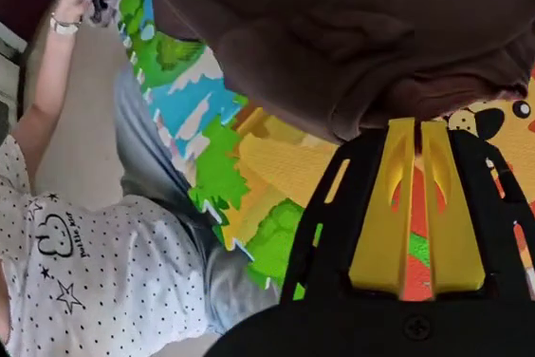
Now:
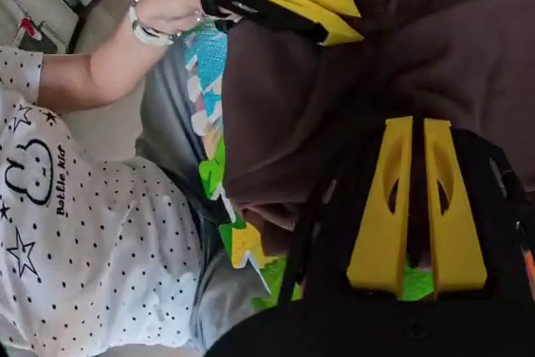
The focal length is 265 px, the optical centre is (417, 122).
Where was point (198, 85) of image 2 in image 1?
[168, 134]
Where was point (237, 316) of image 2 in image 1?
[238, 293]
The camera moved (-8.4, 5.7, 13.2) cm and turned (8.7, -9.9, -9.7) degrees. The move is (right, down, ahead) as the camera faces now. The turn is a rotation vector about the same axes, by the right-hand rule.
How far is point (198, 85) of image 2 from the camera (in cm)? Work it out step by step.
In image 1: (168, 134)
Lens distortion: too large to triangulate
Depth by eye ≈ 27.4 cm
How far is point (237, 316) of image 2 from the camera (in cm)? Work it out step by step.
In image 1: (238, 293)
Lens distortion: too large to triangulate
Depth by eye ≈ 28.5 cm
